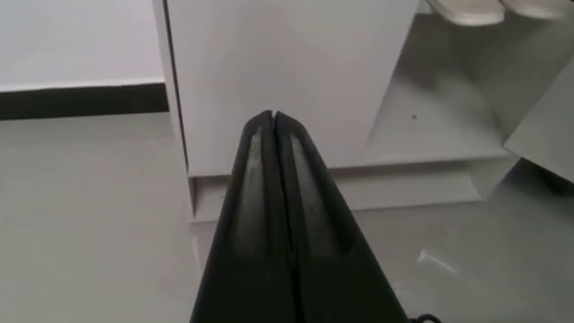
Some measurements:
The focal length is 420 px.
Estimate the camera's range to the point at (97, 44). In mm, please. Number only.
601

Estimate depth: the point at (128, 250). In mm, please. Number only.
575

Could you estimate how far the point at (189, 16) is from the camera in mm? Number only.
339

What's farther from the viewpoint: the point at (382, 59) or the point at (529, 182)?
point at (529, 182)

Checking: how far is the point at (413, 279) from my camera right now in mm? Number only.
613

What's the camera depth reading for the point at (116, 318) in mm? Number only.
523

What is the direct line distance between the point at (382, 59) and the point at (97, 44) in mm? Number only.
428

